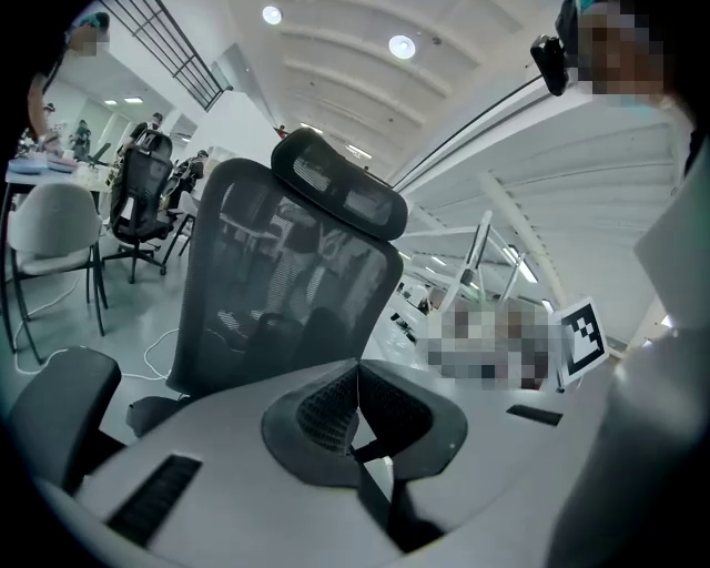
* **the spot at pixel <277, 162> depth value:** 27.2cm.
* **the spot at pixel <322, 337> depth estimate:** 40.8cm.
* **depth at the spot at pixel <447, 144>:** 162.0cm.
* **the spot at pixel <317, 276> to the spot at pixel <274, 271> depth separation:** 5.5cm.
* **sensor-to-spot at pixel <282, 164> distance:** 27.8cm.
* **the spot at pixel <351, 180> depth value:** 38.4cm.
